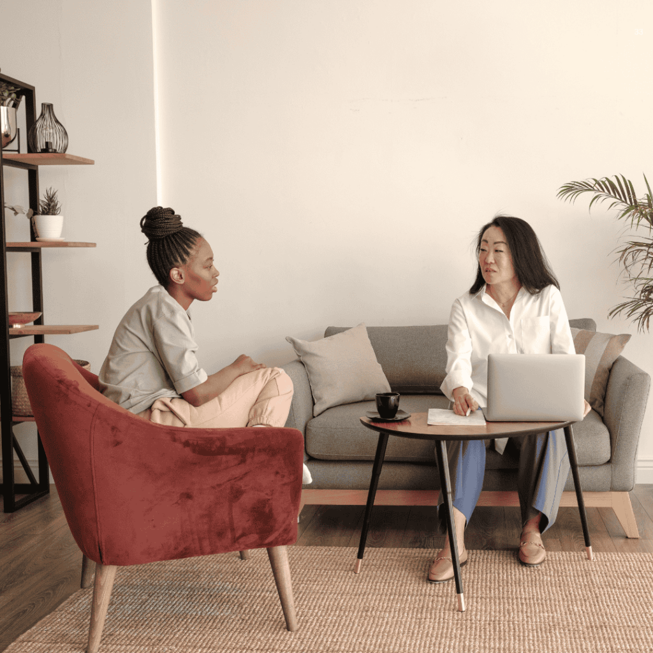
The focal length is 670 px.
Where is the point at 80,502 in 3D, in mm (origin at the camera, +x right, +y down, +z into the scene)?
(-617, 441, 1691)

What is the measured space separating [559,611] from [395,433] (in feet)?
2.27

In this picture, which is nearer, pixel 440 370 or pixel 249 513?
pixel 249 513

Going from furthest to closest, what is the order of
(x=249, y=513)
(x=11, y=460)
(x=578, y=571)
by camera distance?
(x=11, y=460) > (x=578, y=571) > (x=249, y=513)

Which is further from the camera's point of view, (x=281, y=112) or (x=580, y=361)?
(x=281, y=112)

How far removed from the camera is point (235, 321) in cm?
353

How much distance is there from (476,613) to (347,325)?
5.84ft

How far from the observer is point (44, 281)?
355 centimetres

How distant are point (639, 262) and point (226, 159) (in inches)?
82.8

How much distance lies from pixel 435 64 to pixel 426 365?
1482 mm

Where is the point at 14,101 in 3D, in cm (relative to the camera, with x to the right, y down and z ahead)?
(-144, -104, 311)

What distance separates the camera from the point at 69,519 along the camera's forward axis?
5.76 ft

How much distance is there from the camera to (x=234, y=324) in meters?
3.53

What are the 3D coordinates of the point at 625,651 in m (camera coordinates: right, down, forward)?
(0.75, 0.82, 1.70)

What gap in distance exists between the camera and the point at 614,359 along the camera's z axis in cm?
269

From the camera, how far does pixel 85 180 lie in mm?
3475

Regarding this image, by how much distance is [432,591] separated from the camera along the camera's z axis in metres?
2.07

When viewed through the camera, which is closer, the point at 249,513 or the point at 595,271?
the point at 249,513

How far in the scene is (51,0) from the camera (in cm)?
345

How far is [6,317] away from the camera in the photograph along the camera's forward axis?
2.99 meters

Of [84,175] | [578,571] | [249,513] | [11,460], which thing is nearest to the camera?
[249,513]

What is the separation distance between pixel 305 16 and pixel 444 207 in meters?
1.18

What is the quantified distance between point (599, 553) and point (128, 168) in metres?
2.77
